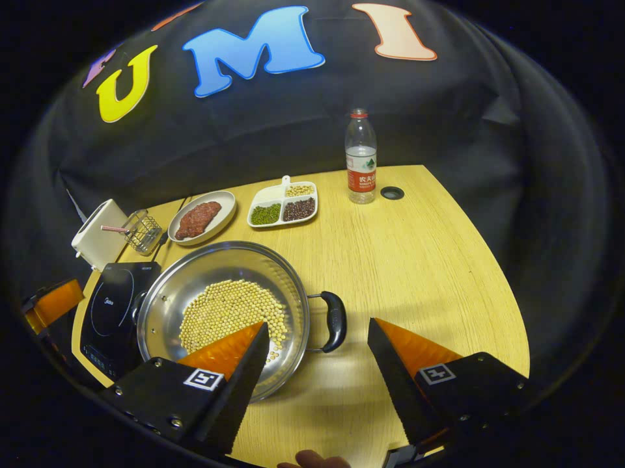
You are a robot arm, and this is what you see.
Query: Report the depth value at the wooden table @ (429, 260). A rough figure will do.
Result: 296 mm
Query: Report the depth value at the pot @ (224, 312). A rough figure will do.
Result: 284 mm
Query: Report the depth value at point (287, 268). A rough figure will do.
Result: 263 mm
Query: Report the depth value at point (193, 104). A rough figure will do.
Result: 384 mm
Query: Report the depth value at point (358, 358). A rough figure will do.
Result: 205 mm
